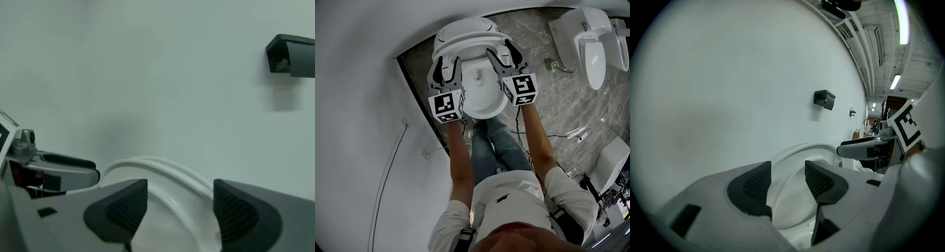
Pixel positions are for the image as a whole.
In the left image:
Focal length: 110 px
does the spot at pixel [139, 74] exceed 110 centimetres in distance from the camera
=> No.
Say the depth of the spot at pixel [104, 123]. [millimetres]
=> 619 millimetres.
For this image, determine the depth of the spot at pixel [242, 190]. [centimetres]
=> 5.8 centimetres.
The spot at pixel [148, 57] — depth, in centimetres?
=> 44.1 centimetres.
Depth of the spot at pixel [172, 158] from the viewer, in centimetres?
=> 46.9 centimetres.
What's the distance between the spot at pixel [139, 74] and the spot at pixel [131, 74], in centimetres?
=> 4.6 centimetres.
